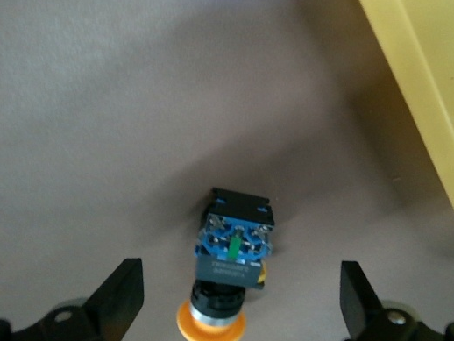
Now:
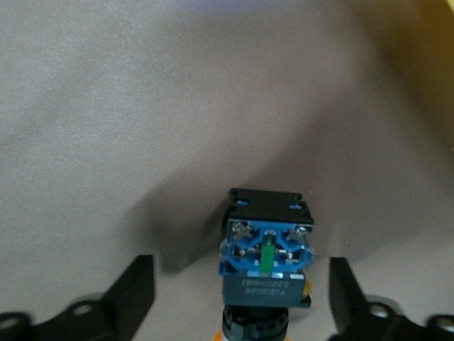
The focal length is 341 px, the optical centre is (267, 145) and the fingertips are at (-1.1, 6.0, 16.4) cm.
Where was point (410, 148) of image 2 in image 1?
[360, 174]
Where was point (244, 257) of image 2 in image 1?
[216, 244]
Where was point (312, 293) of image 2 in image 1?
[266, 278]
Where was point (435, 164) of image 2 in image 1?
[377, 189]
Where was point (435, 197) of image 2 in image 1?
[374, 214]
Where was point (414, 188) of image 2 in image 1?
[358, 205]
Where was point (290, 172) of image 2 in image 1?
[262, 180]
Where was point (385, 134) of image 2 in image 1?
[341, 160]
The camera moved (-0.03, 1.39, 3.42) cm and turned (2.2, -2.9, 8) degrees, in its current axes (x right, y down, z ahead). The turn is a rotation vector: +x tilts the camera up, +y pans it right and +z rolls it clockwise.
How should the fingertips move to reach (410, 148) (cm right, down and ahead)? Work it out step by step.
Same point in image 1: (360, 174)
Lens distortion: small
Corrected for the turn = (360, 174) rotated by (-2.2, 2.9, -8) degrees = (383, 173)
Disparity in x = 383 - 410 = -27 px
Pixels from centre = 383 - 267 = 116 px
Depth = (focal length × move right - pixels from centre × move ahead) / disparity = (341 × (-0.03) - 116 × 3.42) / (-27) = (-10.23 - 396.72) / (-27) = -406.95 / (-27) = 15.1 cm
Right of the camera = (x - centre x) × depth / focal length = (410 - 267) × 15.1 / 341 = 6.3 cm
Down from the camera = (y - centre y) × depth / focal length = (148 - 145) × 15.1 / 341 = 0.1 cm
From the fingertips = (right, down, depth) - fingertips = (6.3, 0.1, 15.1) - (-1.1, 6.0, 16.4) = (7.4, -5.9, -1.3) cm
Would the fingertips close on that exact spot? no
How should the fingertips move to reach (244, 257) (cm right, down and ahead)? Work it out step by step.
Same point in image 1: (216, 244)
Lens distortion: small
Corrected for the turn = (216, 244) rotated by (-2.2, 2.9, -8) degrees = (248, 263)
Disparity in y = 263 - 257 = 6 px, too small to triangulate
Depth ≈ 12.9 cm
Right of the camera = (x - centre x) × depth / focal length = (244 - 267) × 12.9 / 341 = -0.9 cm
Down from the camera = (y - centre y) × depth / focal length = (257 - 145) × 12.9 / 341 = 4.2 cm
From the fingertips = (right, down, depth) - fingertips = (-0.9, 4.2, 12.9) - (-1.1, 6.0, 16.4) = (0.2, -1.8, -3.5) cm
Would the fingertips close on that exact spot? no
